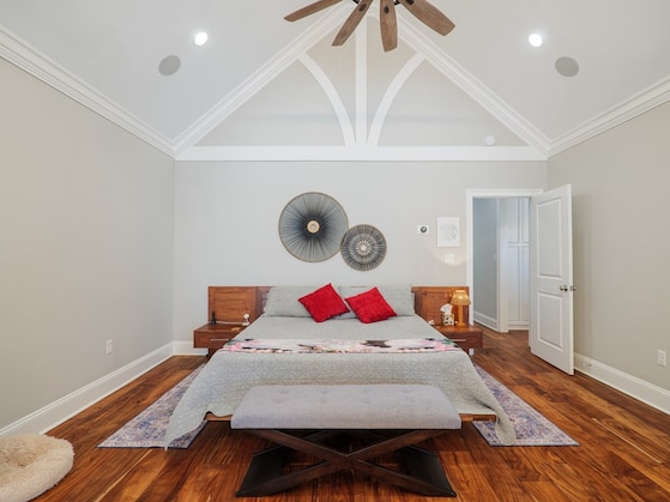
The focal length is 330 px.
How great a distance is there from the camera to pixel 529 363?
3.83 meters

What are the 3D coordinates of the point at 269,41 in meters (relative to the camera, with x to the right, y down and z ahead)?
(-0.72, -2.31, 3.64)

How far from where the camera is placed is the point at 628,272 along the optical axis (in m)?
3.04

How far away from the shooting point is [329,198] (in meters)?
4.27

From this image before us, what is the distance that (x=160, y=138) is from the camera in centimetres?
391

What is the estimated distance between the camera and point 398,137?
4.25 meters

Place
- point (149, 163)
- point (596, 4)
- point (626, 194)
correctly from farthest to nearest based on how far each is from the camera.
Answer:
1. point (149, 163)
2. point (626, 194)
3. point (596, 4)

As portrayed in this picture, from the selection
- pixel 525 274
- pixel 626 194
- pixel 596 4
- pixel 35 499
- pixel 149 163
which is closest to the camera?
pixel 35 499

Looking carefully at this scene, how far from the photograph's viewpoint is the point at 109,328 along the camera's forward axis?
3131 millimetres

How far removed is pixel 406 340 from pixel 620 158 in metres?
2.76

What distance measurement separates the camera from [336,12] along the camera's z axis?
3.83m

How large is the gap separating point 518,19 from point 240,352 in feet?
12.4

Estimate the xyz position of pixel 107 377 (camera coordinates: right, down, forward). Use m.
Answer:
(-2.09, 1.17, 3.06)

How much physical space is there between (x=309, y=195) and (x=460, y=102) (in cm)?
225

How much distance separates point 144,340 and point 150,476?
6.64ft

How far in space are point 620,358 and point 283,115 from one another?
4.51m

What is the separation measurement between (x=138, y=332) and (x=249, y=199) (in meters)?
1.97

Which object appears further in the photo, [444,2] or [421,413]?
[444,2]

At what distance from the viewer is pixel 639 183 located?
2.94 m

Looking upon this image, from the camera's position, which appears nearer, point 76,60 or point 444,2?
point 76,60

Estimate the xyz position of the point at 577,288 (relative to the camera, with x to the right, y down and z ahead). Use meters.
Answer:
(2.73, 0.42, 3.67)

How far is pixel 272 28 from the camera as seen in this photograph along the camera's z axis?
352cm

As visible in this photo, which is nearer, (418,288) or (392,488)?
(392,488)
